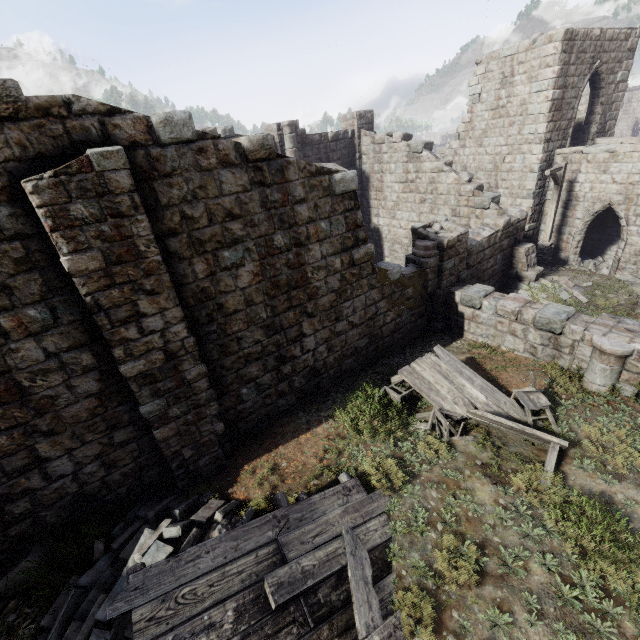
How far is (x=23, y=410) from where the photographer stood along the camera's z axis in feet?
17.6

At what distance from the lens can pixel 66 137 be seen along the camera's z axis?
4.59 metres

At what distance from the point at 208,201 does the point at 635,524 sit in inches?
362

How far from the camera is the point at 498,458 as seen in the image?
260 inches

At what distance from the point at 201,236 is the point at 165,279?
43.8 inches

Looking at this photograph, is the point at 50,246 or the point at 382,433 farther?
the point at 382,433

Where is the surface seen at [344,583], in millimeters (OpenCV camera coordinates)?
(371, 3995, 4852)

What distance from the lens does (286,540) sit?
5051 millimetres

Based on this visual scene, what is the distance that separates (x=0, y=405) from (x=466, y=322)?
1174 cm

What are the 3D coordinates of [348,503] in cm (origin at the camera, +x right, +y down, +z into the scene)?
(53, 341, 595)

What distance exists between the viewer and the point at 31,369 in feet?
17.2

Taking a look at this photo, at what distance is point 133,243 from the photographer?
5.16 metres

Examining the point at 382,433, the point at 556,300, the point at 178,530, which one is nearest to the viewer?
the point at 178,530

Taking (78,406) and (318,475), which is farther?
(318,475)

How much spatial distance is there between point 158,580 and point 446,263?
1035 cm

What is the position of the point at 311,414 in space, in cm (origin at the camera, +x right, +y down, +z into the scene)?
(-23, 261, 883)

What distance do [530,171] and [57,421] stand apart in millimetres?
20438

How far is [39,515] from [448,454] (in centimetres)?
825

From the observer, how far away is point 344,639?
430 centimetres

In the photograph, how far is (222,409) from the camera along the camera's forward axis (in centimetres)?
769

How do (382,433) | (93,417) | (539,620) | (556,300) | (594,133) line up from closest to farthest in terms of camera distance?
(539,620) < (93,417) < (382,433) < (556,300) < (594,133)

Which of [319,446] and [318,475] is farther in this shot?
[319,446]

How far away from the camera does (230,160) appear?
5.98 m
